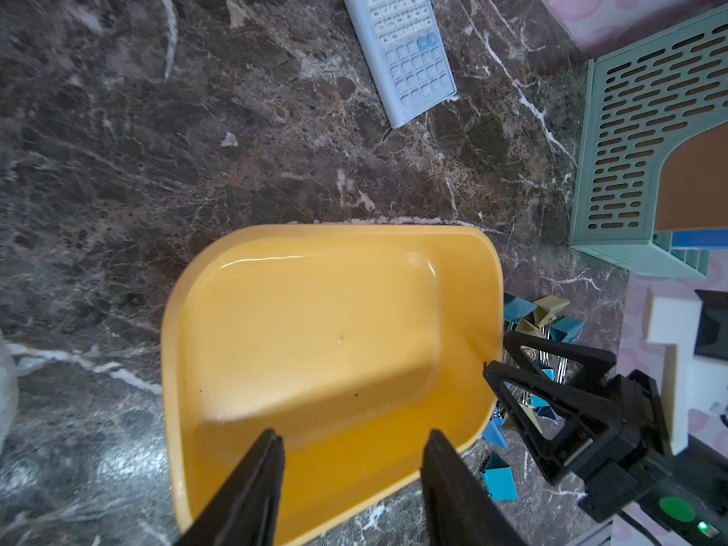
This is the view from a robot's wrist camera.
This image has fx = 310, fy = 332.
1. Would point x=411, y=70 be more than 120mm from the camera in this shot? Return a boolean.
True
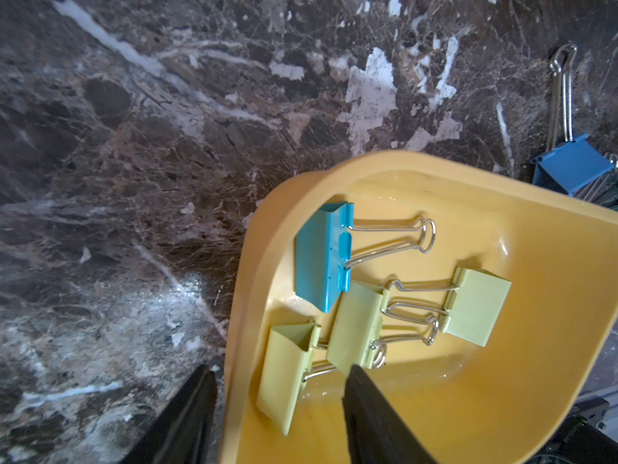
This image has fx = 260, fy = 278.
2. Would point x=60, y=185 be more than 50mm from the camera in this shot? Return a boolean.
True
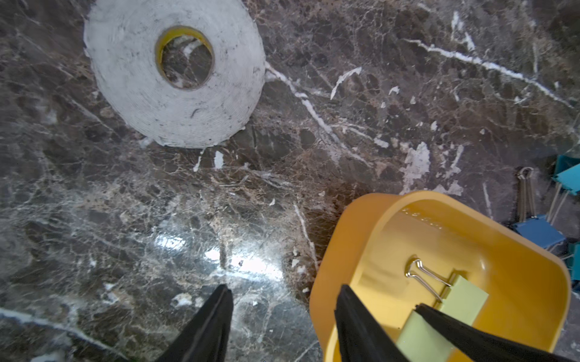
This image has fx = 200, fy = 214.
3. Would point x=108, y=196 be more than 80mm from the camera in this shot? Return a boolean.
True
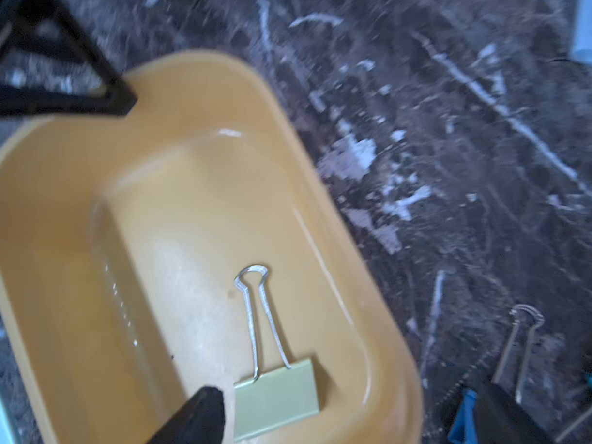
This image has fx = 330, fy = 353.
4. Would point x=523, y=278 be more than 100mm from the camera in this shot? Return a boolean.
True
